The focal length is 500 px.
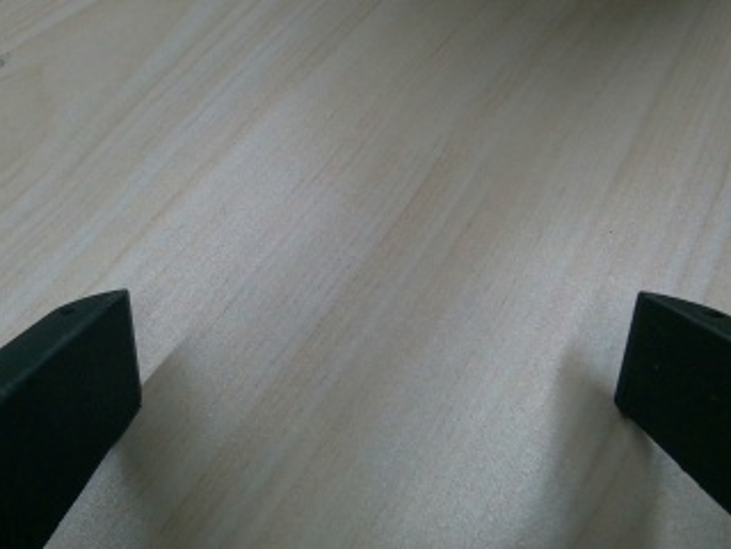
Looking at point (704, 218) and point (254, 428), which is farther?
point (704, 218)

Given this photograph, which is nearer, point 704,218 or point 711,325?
point 711,325

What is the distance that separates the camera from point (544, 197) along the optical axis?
0.124 metres

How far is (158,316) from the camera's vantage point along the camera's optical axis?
10.4 centimetres

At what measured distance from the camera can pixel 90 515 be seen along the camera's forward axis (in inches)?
3.40

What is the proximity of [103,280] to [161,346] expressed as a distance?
21mm

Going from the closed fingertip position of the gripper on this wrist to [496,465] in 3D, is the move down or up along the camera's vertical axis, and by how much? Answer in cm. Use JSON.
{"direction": "down", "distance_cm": 2.9}

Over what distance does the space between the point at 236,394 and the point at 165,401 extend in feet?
0.046

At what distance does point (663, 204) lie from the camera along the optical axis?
125 mm

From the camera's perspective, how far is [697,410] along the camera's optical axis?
2.97 inches

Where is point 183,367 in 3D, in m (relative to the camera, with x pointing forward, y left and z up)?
(0.099, 0.037, -0.019)

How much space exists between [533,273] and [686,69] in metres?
0.086

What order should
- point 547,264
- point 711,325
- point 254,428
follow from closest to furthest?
point 711,325, point 254,428, point 547,264

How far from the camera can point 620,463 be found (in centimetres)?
9.7

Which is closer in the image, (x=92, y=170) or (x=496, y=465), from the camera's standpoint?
(x=496, y=465)

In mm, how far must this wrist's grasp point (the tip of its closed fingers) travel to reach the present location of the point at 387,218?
21

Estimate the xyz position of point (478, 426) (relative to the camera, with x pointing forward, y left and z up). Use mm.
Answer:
(98, -22, -30)

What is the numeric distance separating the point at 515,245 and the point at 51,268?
106mm

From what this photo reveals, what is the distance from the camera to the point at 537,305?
0.111 metres

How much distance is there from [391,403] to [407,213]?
0.148ft

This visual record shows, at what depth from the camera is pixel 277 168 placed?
0.123 metres

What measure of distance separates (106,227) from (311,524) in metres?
0.080

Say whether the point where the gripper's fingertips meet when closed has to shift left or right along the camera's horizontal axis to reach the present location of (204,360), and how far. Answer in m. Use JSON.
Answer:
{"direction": "left", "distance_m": 0.035}

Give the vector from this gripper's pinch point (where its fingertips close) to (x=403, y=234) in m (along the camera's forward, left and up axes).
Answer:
(0.003, -0.006, 0.017)

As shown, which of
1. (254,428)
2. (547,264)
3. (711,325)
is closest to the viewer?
(711,325)

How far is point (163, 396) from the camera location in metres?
0.097

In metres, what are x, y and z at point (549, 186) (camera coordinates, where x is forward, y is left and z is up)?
(0.125, -0.045, 0.022)
